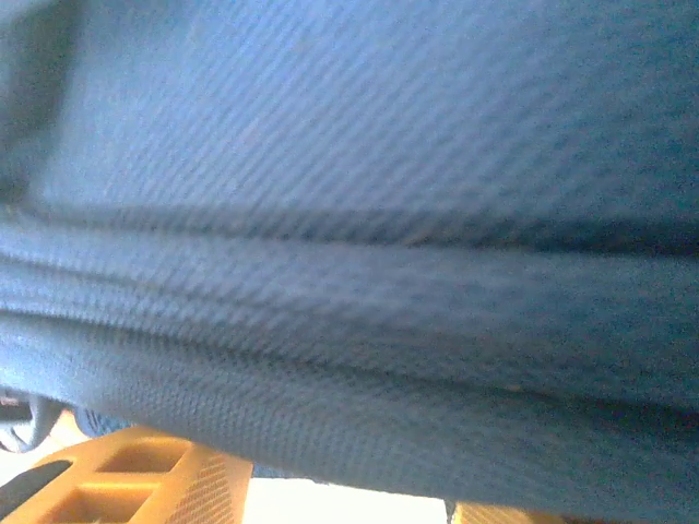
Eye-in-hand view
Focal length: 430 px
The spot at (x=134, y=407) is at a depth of 76 mm.
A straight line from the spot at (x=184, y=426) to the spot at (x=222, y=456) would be 9 mm long.
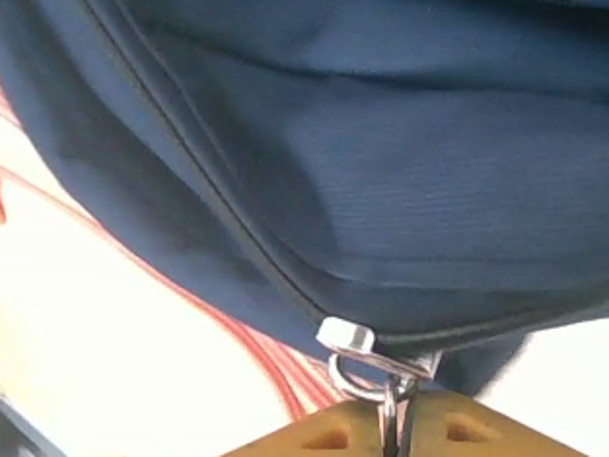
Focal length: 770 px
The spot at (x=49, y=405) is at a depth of 358 mm.
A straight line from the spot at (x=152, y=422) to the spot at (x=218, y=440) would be 39 mm long.
